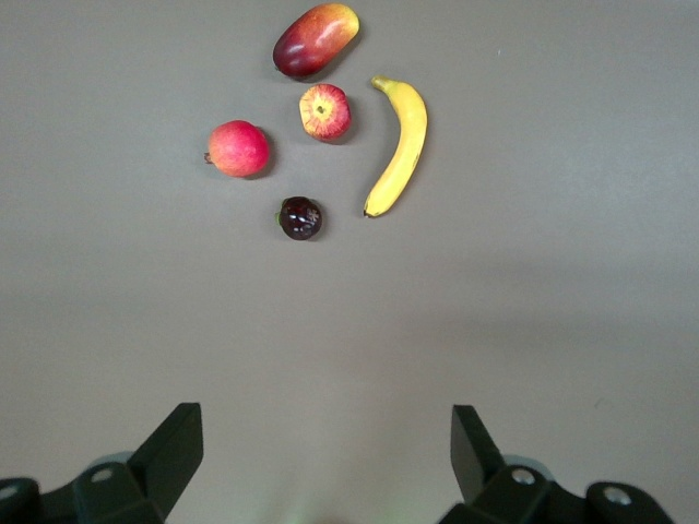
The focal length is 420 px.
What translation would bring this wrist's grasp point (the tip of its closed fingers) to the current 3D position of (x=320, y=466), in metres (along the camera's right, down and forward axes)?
(-0.043, 0.265, 0.525)

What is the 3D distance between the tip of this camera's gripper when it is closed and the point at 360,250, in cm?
47.3

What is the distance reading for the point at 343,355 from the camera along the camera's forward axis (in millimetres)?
656

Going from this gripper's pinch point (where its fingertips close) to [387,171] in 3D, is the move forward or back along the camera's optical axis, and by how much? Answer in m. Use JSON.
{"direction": "forward", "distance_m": 0.412}

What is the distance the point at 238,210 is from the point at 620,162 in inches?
21.53

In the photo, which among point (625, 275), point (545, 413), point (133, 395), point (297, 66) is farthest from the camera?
point (133, 395)

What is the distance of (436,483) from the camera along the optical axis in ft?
2.221

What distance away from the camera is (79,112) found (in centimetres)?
62.9

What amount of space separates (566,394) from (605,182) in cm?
31.6

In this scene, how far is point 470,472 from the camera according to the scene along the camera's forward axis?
0.418 ft

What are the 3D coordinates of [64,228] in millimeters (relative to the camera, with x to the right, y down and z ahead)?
(-453, -60, 659)

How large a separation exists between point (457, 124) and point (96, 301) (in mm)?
618

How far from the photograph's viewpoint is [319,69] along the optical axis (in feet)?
1.855

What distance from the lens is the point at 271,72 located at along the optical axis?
599 millimetres

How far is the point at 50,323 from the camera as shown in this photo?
687 mm

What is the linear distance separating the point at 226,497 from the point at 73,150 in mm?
611

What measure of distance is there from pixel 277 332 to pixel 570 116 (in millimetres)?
524

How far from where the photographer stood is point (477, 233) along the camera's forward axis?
610 mm

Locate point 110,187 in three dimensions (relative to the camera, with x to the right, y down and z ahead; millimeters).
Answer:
(-371, -122, 643)

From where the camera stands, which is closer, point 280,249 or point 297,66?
point 297,66

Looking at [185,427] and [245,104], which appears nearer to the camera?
[185,427]

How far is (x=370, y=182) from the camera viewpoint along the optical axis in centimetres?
61.2

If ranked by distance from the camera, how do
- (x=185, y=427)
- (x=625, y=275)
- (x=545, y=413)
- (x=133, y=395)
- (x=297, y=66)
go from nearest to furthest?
(x=185, y=427) < (x=297, y=66) < (x=625, y=275) < (x=545, y=413) < (x=133, y=395)

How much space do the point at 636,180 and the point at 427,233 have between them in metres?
0.294

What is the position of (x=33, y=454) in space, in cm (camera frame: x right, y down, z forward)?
(-55.4, 32.6, 72.8)

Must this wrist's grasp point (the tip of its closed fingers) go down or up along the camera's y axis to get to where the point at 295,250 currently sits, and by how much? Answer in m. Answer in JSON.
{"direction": "up", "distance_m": 0.087}

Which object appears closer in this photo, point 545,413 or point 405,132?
point 405,132
